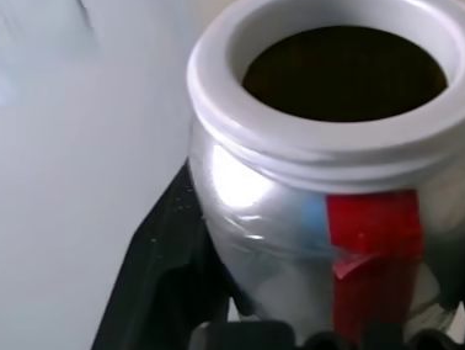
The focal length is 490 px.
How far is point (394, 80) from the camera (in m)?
0.096
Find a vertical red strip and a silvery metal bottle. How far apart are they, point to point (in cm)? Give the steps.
Vertical red strip: pixel (377, 227), depth ~ 6.7 cm
Silvery metal bottle: pixel (270, 168), depth ~ 6.6 cm
Difference across the image ~ 1.7 cm
Depth difference = 6.7 - 6.6 = 0.1 cm
Total distance = sqrt(difference across the image**2 + depth difference**2) = sqrt(1.7**2 + 0.1**2) = 1.7 cm
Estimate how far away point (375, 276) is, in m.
0.071
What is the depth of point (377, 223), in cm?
6.7
